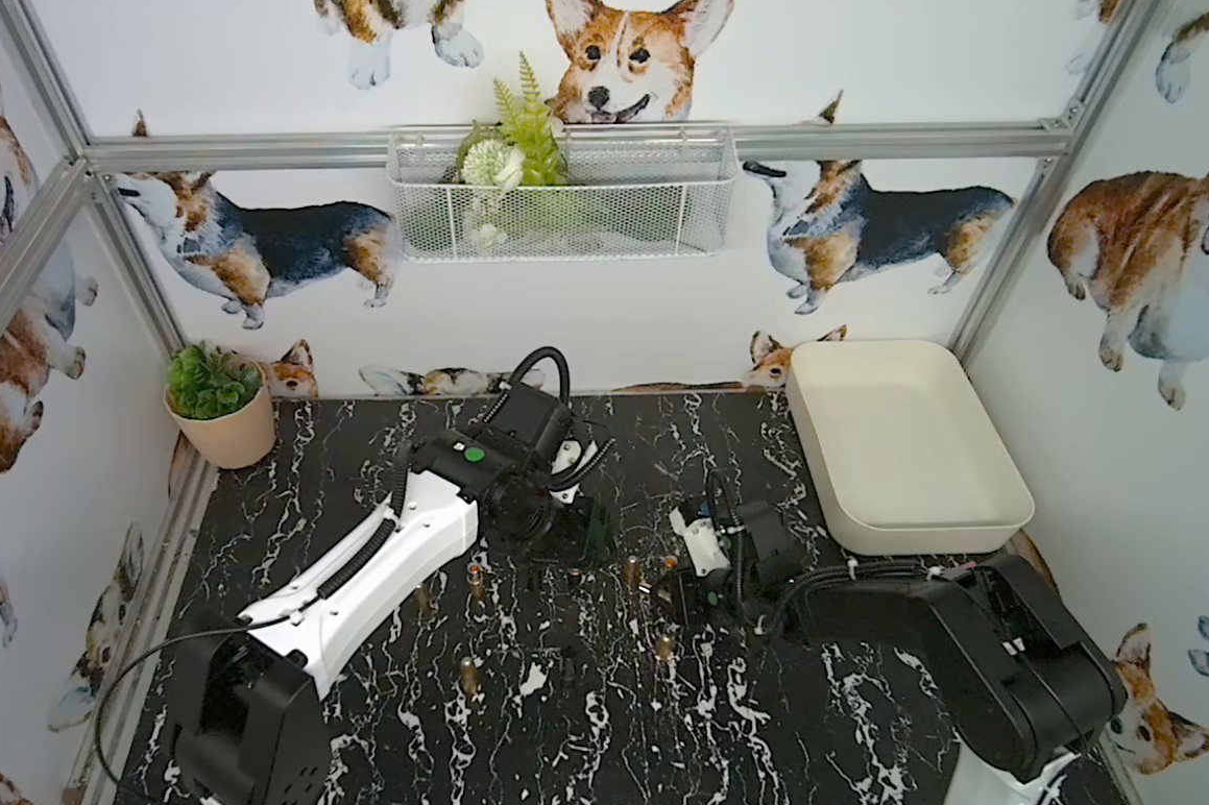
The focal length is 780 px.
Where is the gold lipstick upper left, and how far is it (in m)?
(481, 598), 1.011 m
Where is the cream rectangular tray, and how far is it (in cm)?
(888, 425), 110.6 cm
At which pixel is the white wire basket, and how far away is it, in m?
(484, 190), 0.859 m
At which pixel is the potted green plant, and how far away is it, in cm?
(221, 398), 105.1 cm
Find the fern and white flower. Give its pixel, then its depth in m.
(511, 161), 0.827 m
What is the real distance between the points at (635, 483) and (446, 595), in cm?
32.0
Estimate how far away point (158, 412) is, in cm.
107.7
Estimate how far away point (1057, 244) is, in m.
1.017
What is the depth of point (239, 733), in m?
0.488
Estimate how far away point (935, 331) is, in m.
1.202
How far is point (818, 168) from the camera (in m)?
0.999
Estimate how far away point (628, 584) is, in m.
1.024
